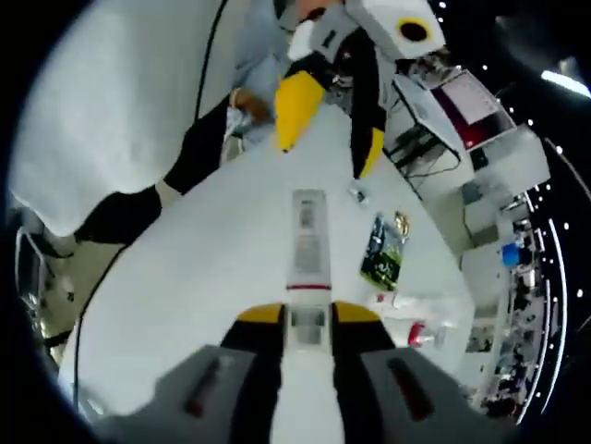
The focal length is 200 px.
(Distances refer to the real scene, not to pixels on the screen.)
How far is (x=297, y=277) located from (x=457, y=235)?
11.485ft

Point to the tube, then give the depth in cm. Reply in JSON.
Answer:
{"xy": [307, 242], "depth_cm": 12.7}

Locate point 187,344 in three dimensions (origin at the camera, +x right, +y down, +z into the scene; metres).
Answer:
(-0.167, 0.177, 0.187)

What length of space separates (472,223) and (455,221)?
2.330 ft

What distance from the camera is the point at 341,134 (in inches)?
18.57

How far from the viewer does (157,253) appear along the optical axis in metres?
0.21

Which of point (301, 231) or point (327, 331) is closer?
point (327, 331)

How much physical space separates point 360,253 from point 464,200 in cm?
447.2

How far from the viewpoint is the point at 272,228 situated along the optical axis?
12.01 inches

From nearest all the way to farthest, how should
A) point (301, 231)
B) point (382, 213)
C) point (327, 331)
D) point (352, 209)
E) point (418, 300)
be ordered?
point (327, 331) → point (301, 231) → point (418, 300) → point (352, 209) → point (382, 213)

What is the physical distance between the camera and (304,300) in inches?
4.03

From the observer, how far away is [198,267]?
233 mm

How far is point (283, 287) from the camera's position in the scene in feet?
0.93

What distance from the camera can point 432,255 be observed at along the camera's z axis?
511mm

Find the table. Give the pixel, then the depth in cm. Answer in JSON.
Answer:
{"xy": [185, 277], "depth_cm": 21.9}

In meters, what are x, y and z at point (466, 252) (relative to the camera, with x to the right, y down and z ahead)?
(2.601, 0.587, 2.336)

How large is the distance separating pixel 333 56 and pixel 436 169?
217.3 centimetres

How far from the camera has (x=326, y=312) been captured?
0.324 ft

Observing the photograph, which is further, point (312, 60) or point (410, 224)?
point (410, 224)
